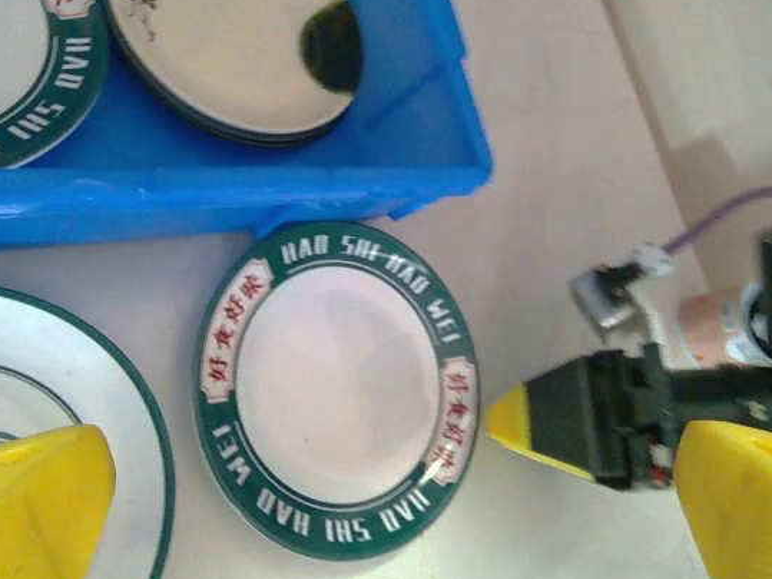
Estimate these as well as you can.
If I push the cream plate at <218, 22> from its left side, will it move toward the centre or away from the centre of the photo? toward the centre
Which direction, right or left, would you tug the cream plate at <218, 22> to get it farther from the middle of the image? left
